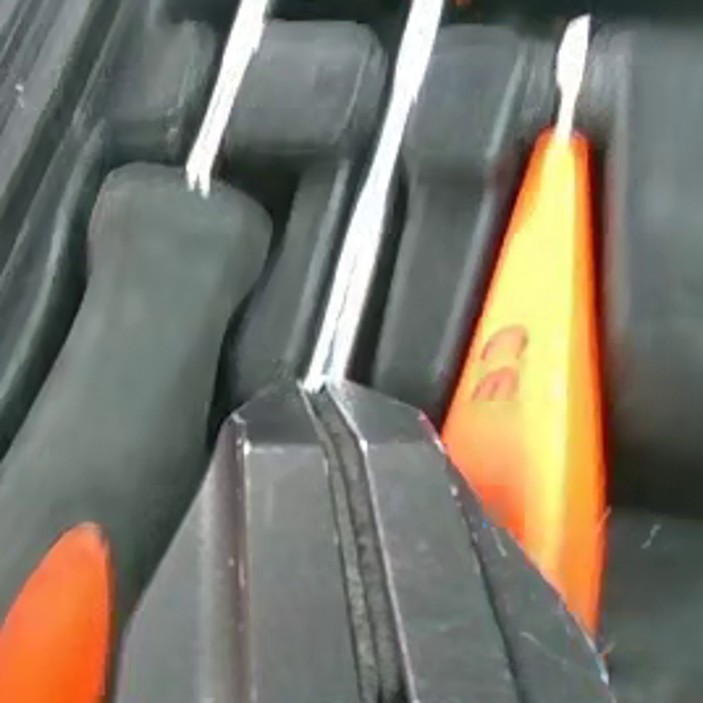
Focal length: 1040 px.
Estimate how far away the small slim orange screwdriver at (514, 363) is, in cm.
9.9
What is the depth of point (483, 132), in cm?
12.2
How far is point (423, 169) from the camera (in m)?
0.12
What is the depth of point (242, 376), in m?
0.12
